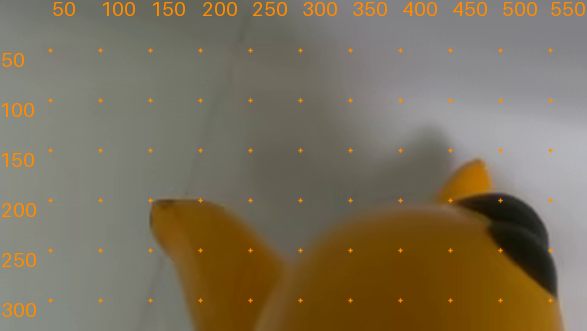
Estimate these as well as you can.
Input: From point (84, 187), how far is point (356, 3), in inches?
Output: 3.9 inches
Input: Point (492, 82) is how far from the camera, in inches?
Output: 8.2 inches
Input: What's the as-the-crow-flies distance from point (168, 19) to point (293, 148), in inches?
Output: 2.4 inches
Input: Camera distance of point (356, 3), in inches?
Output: 8.9 inches
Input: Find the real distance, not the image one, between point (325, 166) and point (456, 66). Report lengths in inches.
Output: 1.9 inches
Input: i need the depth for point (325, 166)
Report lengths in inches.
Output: 8.2 inches
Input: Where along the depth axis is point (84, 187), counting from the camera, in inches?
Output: 8.7 inches
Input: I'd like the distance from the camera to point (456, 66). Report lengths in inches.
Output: 8.4 inches
